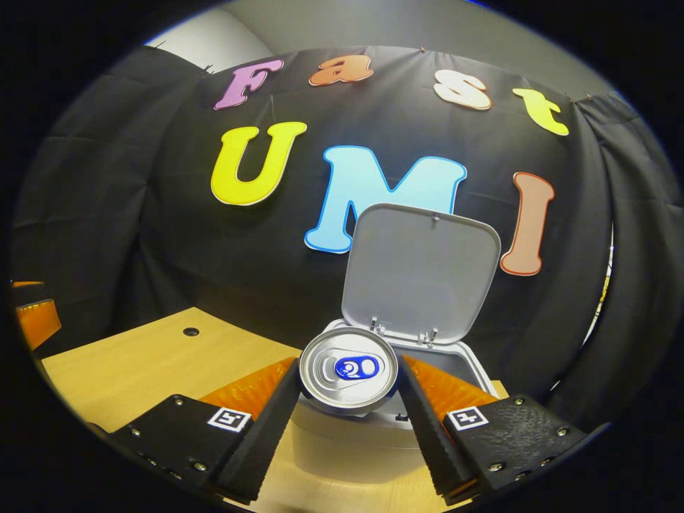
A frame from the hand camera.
How far is it from the spot at pixel (459,397) over to the blue pop can @ (349,370)?

It's about 0.066 m.

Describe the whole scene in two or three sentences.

A two-fingered gripper with orange and black parts is holding a drink can with its silver top facing the camera, in front of an open bin-like container with a grey lid. The container stands by a light wooden table. Behind it, colourful letters are attached to a black curtain.

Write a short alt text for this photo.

A gripper holds a drink can near an open container, with colourful letters on a black curtain behind.

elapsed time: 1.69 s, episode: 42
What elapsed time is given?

The elapsed time given is 1.69 s.

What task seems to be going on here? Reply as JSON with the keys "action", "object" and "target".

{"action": "place", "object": "drink can", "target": "open bin-like container"}

distance from camera to the spot at pixel (427,124)?

0.457 m.

